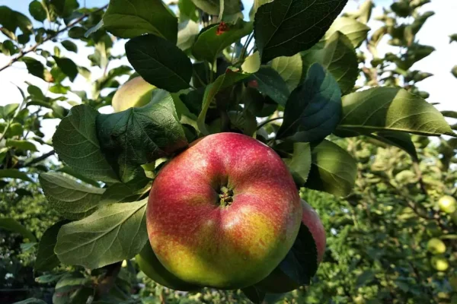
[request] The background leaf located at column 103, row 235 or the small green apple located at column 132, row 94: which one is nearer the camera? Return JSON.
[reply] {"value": "background leaf"}
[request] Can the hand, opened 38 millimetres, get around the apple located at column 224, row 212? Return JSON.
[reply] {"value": false}
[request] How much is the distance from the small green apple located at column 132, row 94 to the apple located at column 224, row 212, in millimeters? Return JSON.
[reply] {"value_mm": 170}
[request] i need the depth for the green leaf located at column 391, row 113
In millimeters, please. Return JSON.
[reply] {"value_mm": 410}
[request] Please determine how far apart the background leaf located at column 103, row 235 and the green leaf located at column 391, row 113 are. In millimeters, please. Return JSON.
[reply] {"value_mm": 196}
